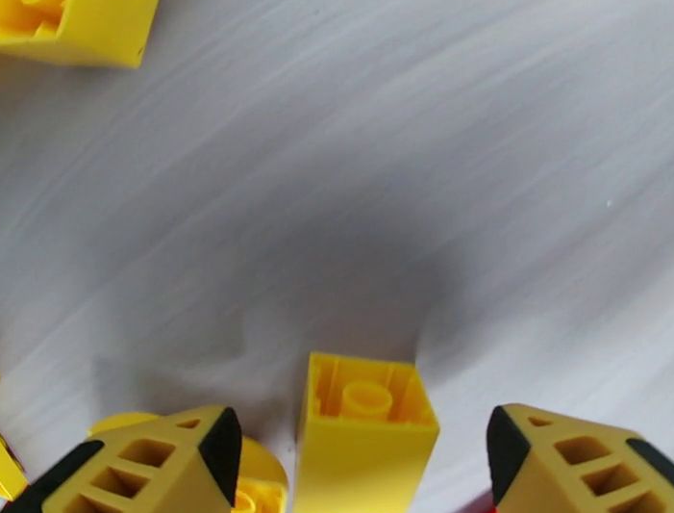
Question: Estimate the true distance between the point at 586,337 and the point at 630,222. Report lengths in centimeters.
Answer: 4.2

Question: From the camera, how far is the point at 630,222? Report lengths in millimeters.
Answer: 108

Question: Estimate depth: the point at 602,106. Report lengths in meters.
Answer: 0.098

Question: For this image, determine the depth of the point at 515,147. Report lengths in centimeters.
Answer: 10.0

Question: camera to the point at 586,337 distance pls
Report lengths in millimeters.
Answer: 117

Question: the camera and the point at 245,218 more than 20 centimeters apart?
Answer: Nope.

